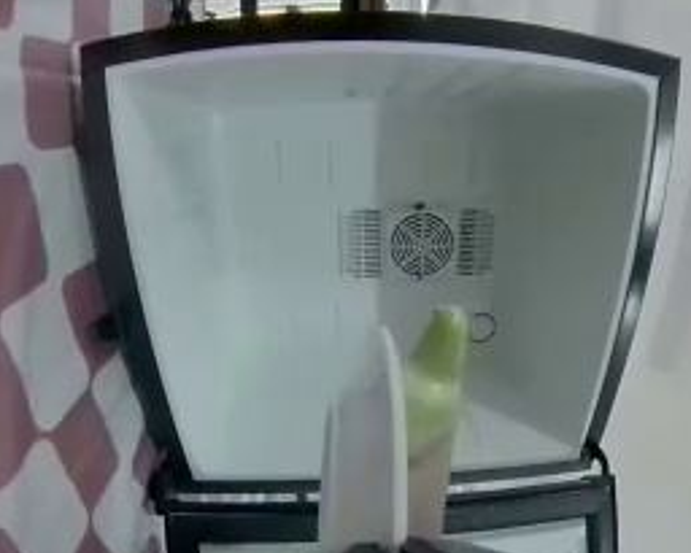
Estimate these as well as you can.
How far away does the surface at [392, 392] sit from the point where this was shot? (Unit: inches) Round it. 5 inches
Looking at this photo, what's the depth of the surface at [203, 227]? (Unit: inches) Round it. 19 inches
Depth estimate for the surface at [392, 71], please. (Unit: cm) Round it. 34 centimetres
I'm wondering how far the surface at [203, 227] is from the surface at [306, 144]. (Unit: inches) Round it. 6 inches
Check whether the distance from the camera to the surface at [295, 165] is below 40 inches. Yes
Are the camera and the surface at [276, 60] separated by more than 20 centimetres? Yes
